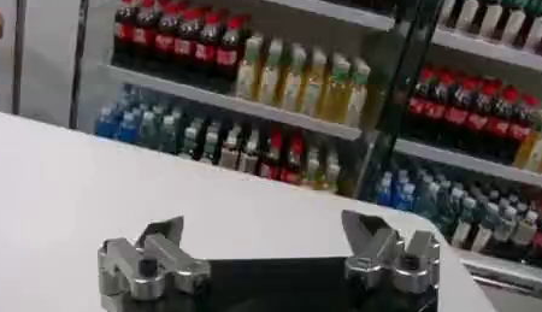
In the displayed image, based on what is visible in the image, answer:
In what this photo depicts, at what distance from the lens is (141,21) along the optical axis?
1247 mm

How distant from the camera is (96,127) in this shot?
135.8cm

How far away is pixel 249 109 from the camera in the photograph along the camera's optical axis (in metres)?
1.287

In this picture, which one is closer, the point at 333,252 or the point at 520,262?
the point at 333,252

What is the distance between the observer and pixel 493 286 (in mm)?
1410

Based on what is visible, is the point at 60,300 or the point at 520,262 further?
the point at 520,262

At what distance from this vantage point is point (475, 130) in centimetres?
135.0

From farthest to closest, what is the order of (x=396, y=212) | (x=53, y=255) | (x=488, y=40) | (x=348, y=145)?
(x=348, y=145)
(x=488, y=40)
(x=396, y=212)
(x=53, y=255)

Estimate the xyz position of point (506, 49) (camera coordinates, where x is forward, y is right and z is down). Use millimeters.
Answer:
(1223, 718, -324)

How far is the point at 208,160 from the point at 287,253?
97.4cm

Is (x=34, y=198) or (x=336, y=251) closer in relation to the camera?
(x=34, y=198)

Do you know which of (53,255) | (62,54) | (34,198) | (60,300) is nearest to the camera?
(60,300)

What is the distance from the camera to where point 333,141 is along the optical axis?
5.068 ft

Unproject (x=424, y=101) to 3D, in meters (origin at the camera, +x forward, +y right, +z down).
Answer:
(1.303, 0.497, -0.176)

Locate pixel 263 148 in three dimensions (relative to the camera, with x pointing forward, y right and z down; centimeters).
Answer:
(141.5, -2.9, -2.7)

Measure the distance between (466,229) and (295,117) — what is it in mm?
720

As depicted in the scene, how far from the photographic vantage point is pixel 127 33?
1.254m

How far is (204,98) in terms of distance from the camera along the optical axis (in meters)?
1.285

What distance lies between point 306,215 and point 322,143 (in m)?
1.014

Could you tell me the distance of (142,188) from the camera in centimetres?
48.6

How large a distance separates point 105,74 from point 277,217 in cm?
101.2

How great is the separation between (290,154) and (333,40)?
1.770ft

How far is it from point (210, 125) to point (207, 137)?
11.3 centimetres
